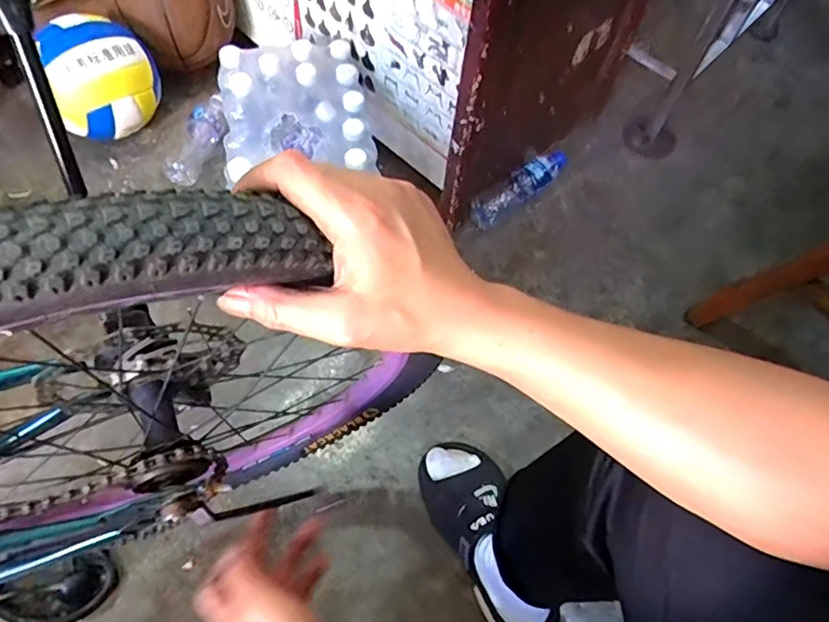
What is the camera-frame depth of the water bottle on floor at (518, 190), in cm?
104.5
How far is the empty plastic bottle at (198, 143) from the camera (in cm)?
105.3
